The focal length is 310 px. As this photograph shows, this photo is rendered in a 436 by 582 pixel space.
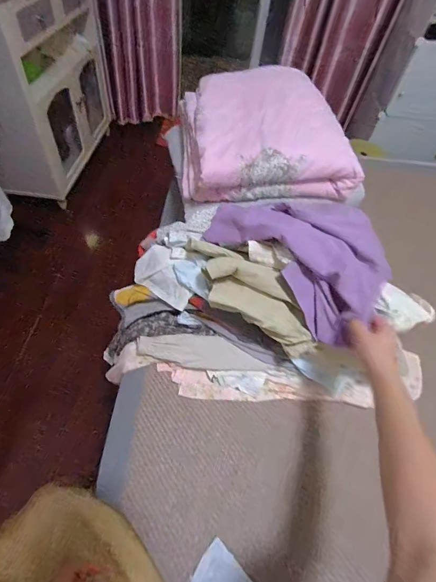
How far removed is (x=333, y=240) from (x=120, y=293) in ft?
1.71

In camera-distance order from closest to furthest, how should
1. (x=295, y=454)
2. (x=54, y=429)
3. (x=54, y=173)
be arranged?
(x=295, y=454) < (x=54, y=429) < (x=54, y=173)

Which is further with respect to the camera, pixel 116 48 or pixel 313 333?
pixel 116 48

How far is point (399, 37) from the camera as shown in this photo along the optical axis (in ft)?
5.93

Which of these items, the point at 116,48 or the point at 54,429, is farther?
the point at 116,48

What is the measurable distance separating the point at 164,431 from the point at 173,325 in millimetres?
212

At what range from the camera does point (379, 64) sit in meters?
1.92

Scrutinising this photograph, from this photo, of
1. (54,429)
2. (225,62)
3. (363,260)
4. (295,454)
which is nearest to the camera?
(363,260)

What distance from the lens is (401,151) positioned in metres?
2.02

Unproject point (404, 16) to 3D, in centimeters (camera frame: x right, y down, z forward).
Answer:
(107.8, -159.4, 172.1)

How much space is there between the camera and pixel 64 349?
141.5 centimetres

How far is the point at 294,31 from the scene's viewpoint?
177.7 centimetres

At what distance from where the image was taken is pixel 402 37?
178.9cm

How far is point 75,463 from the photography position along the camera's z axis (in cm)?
111.6

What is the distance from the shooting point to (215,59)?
2146 mm

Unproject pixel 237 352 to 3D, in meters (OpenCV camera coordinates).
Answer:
(0.039, 0.129, 0.717)

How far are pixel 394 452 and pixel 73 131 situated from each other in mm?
1869

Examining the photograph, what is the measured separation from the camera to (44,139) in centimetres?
140.5

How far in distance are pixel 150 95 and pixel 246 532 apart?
2.40 meters

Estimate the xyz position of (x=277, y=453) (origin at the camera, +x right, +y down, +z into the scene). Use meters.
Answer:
(0.114, 0.316, 0.676)

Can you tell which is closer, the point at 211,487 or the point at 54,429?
the point at 211,487

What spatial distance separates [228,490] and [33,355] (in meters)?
1.10

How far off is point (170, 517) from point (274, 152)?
754 mm
